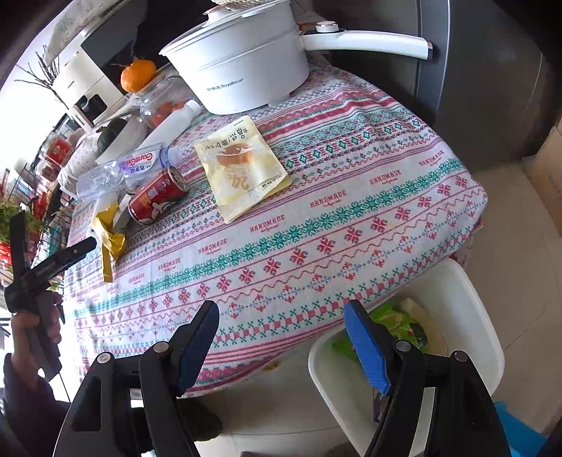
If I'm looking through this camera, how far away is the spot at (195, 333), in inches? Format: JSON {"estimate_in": 3.4}
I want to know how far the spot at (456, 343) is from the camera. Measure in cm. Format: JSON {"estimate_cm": 24.4}
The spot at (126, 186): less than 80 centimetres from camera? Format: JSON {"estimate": true}
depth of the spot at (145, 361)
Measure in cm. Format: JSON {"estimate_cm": 6.2}
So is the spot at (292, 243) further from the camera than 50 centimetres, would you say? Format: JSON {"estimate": false}
